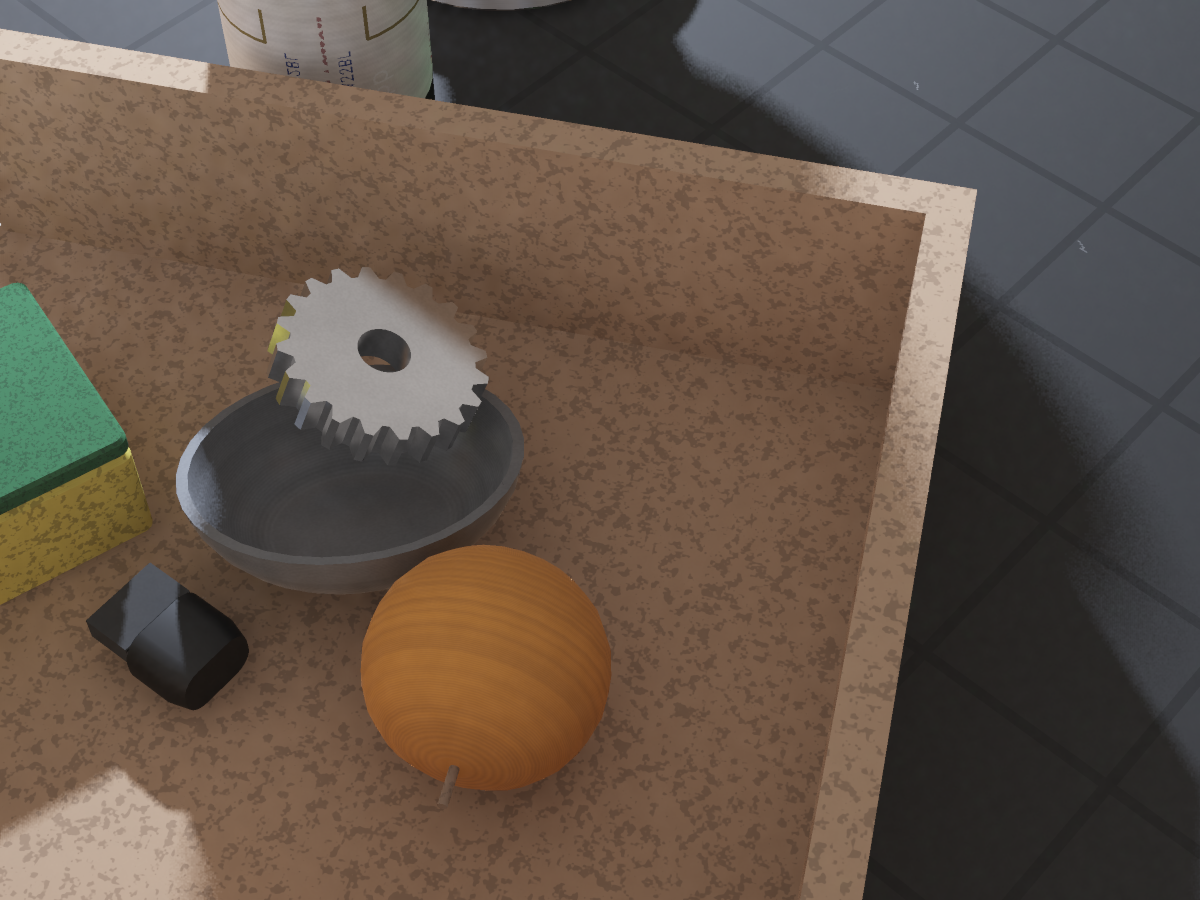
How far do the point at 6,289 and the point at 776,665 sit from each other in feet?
0.760

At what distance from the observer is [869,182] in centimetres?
49.3

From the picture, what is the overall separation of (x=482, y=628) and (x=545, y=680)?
1.9cm

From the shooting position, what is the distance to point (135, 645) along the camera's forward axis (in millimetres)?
470

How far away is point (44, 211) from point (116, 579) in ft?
0.436

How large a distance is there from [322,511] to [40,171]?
14.3cm

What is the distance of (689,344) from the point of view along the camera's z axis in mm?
548

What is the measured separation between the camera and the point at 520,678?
0.422 meters

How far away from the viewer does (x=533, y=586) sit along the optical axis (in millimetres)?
433

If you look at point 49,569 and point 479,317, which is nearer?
point 49,569

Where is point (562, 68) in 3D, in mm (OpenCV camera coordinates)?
(-13, -129, 632)

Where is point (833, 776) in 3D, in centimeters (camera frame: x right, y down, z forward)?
(4.8, 6.7, 38.6)

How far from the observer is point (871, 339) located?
1.731ft

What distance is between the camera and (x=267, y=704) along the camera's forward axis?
0.478m

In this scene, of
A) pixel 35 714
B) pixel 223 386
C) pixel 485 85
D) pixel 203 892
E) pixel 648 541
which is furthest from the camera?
pixel 485 85

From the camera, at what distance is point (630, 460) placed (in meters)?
0.527

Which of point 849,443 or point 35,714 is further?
point 849,443
